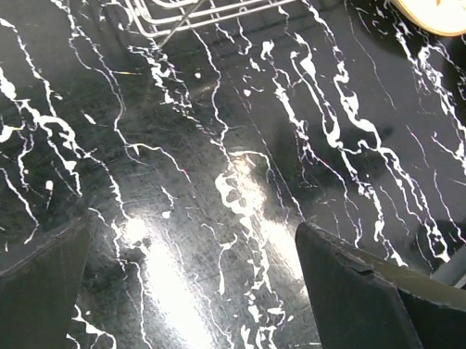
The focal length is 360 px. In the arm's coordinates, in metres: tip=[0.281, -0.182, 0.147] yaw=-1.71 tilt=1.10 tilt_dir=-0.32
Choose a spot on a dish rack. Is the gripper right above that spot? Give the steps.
Dish rack: at (162, 11)
Going straight down, the gripper lands at: (133, 244)
Error right in the image ≈ 0.013 m
Error up in the image ≈ 0.202 m
Image right, in the arm's axes = (cos(yaw), sin(yaw)) = (cos(-1.71), sin(-1.71)) = (-0.139, -0.990)
Image up, in the arm's axes = (-sin(yaw), cos(yaw)) = (0.990, -0.139)
Move = error right * image right + error up * image up = 0.013 * (-0.139, -0.990) + 0.202 * (0.990, -0.139) = (0.198, -0.041) m
New position = tip + move = (0.281, -0.182) + (0.198, -0.041) = (0.479, -0.223) m
Distance to move = sqrt(0.198^2 + (-0.041)^2) = 0.202 m
Lined up (within 0.02 m)? 0.202 >= 0.02, so no
